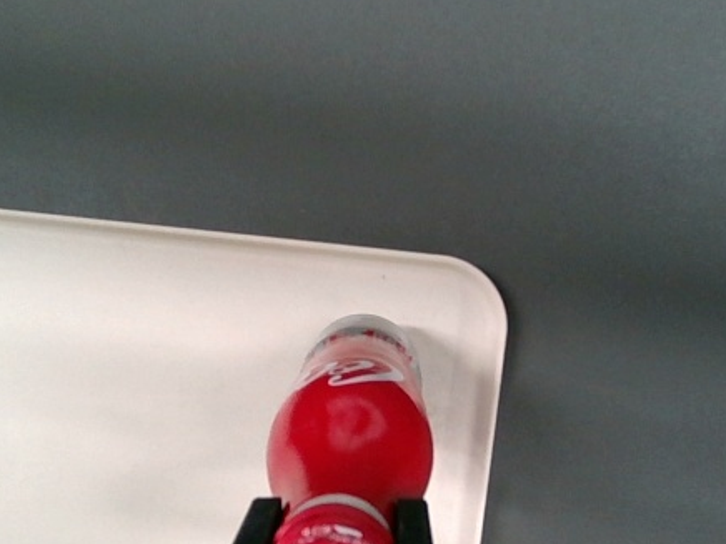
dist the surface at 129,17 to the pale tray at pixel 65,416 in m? Approximately 0.218 m.
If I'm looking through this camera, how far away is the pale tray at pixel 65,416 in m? Approximately 0.345 m.
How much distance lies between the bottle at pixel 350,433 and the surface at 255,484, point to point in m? Approximately 0.203 m.
